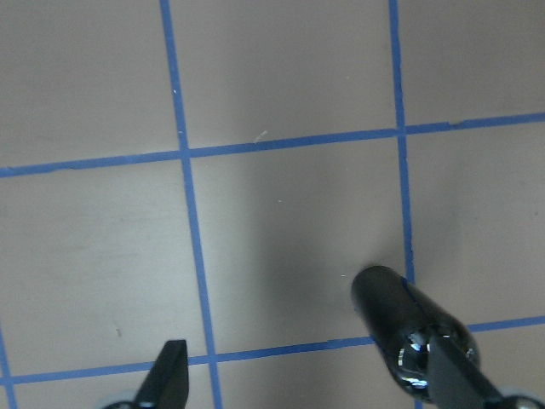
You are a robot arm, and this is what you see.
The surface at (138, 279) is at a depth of 45 cm.
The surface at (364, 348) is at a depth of 47 cm.
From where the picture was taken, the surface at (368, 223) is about 45 cm away.
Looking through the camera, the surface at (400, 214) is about 45 cm away.
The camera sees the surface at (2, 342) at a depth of 45 cm.
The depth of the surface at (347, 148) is 44 cm.
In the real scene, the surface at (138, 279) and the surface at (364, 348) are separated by 27 cm, point to point.
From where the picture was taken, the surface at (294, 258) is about 45 cm away.
